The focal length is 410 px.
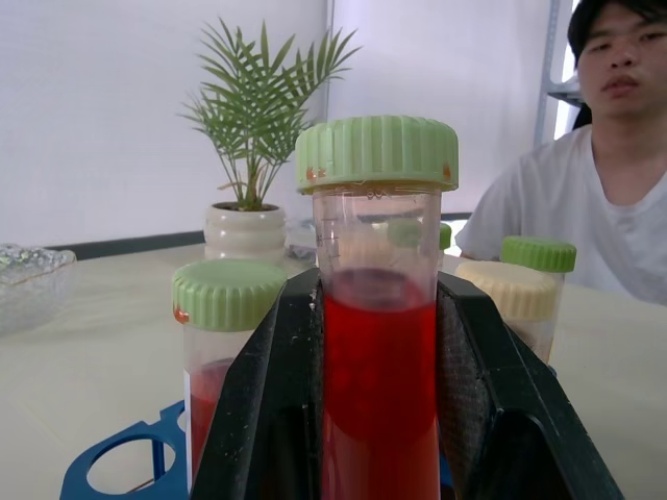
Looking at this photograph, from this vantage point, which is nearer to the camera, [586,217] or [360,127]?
[360,127]

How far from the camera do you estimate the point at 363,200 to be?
7.6cm

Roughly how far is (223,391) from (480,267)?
0.390ft

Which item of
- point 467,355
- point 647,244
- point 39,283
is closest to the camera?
point 467,355

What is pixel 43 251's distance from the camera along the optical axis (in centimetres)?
41.4

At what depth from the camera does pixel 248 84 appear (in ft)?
1.399

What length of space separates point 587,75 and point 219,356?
884 mm

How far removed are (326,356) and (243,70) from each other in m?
0.410

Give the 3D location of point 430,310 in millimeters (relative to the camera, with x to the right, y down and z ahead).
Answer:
(19, 12, 83)

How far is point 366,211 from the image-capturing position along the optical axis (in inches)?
3.02

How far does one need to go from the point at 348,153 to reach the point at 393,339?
36mm

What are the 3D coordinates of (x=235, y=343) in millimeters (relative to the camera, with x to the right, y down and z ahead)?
(-29, 27, 121)

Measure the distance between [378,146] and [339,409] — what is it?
5.3 centimetres

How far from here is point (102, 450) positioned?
151mm

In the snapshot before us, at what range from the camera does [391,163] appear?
2.77 inches

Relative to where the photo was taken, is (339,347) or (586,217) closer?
(339,347)

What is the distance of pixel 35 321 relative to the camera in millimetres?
343

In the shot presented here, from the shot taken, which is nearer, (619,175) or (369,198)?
(369,198)

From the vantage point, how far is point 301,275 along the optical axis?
91mm

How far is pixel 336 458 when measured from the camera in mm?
86

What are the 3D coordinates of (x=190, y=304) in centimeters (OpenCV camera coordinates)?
(-4.1, 1.5, 11.7)

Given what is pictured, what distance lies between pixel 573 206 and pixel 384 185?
891 millimetres

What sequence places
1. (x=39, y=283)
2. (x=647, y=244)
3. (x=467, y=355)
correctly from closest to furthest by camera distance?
(x=467, y=355) < (x=39, y=283) < (x=647, y=244)
